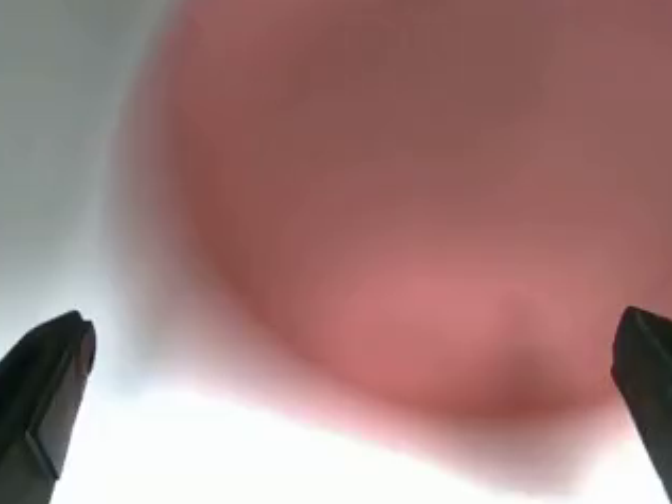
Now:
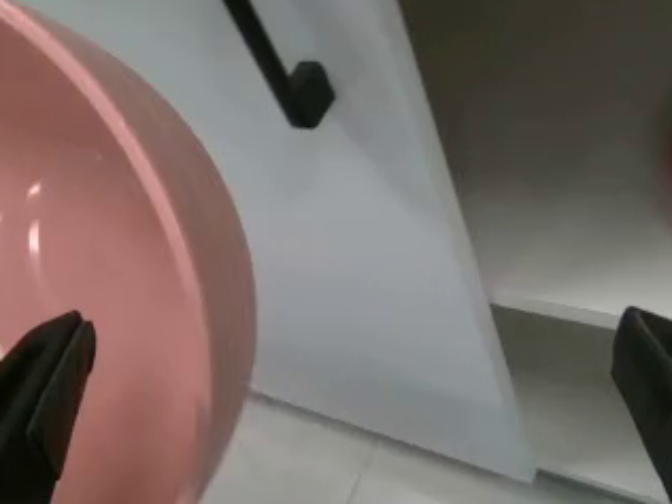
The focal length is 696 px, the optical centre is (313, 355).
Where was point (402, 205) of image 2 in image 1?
out of view
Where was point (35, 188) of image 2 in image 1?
out of view
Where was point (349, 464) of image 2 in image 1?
out of view
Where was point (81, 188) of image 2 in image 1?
out of view
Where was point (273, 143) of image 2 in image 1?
out of view
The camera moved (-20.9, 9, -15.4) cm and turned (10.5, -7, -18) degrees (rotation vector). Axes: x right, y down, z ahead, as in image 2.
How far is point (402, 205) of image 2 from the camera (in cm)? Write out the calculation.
In image 1: out of view, so can't triangulate
Depth ≈ 29.3 cm
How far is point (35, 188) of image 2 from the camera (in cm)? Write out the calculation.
In image 1: out of view, so can't triangulate
Depth ≈ 18.1 cm
